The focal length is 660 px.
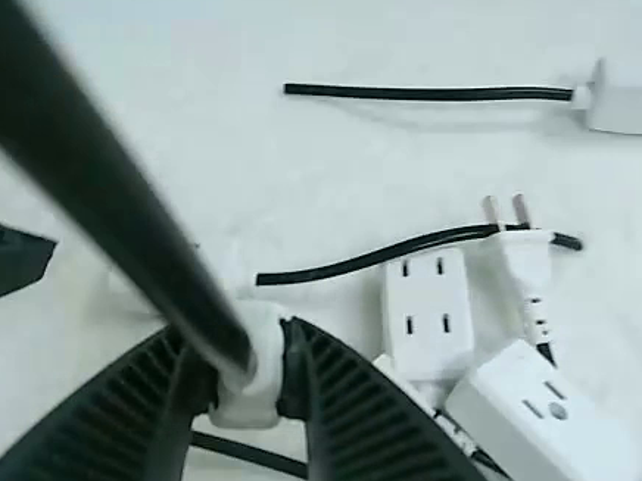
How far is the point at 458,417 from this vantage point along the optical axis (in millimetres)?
207

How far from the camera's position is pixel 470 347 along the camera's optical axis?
0.222m

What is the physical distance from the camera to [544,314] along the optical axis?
226 mm

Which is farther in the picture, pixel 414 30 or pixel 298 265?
pixel 414 30

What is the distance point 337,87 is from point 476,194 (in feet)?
0.278

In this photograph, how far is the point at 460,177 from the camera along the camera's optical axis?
0.277 m

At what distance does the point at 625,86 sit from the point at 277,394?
20.9 cm

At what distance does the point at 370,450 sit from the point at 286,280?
0.526ft

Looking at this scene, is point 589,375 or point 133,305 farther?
point 133,305

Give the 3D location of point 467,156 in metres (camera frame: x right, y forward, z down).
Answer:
(0.061, 0.282, -0.035)

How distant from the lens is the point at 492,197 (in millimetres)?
257

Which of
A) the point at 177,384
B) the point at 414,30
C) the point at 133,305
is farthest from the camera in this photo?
the point at 414,30

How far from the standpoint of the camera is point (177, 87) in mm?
327

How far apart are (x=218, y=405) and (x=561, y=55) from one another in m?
0.252

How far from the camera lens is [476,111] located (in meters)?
0.296

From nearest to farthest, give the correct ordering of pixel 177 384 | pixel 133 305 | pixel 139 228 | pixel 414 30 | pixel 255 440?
pixel 139 228, pixel 177 384, pixel 255 440, pixel 133 305, pixel 414 30

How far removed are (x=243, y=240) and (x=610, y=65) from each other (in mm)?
159

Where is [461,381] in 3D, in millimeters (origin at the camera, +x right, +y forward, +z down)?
(42, 205, 43)

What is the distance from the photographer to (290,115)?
30.7 centimetres

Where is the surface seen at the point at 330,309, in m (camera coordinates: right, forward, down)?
(0.004, 0.249, 0.026)

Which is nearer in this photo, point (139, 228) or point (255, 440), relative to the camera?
point (139, 228)

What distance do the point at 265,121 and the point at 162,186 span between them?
57 mm

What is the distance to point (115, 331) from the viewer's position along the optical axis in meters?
0.254
